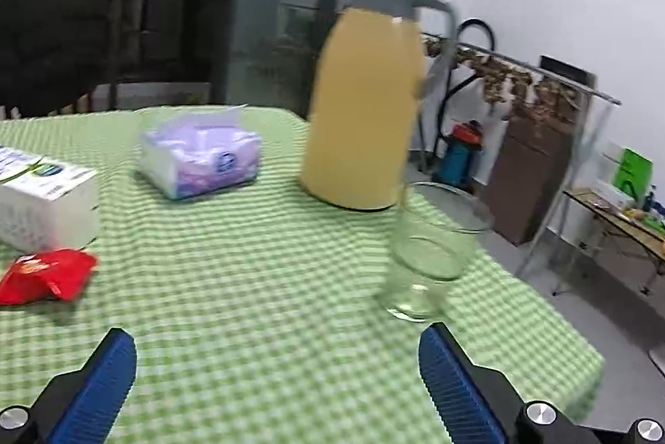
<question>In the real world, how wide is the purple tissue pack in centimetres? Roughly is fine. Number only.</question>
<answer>10</answer>
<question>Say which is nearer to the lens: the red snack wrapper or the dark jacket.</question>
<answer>red snack wrapper</answer>
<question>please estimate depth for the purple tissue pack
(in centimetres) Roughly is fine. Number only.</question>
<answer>48</answer>
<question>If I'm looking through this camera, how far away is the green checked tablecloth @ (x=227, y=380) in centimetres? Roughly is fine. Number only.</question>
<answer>28</answer>
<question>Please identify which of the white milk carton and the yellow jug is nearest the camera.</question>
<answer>white milk carton</answer>
